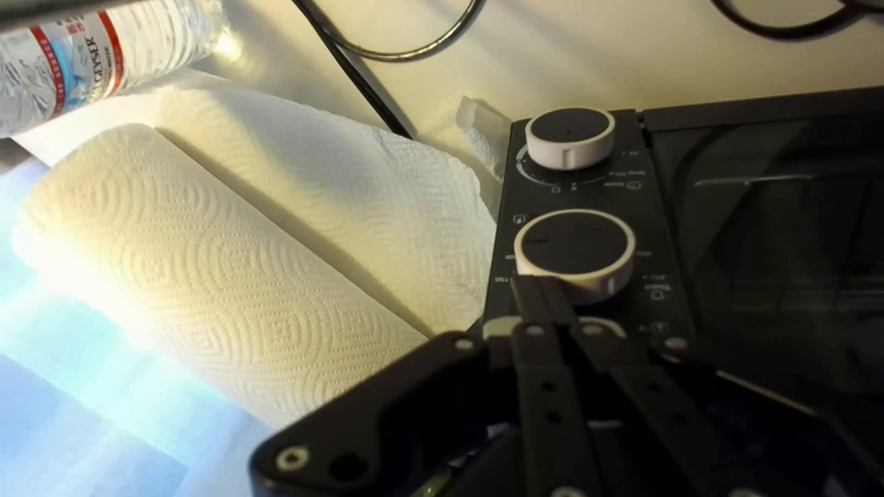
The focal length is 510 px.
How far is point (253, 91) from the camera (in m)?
0.303
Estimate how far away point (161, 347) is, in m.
0.333
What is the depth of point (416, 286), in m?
0.377
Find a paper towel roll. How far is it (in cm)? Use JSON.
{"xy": [142, 235], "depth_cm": 32.1}
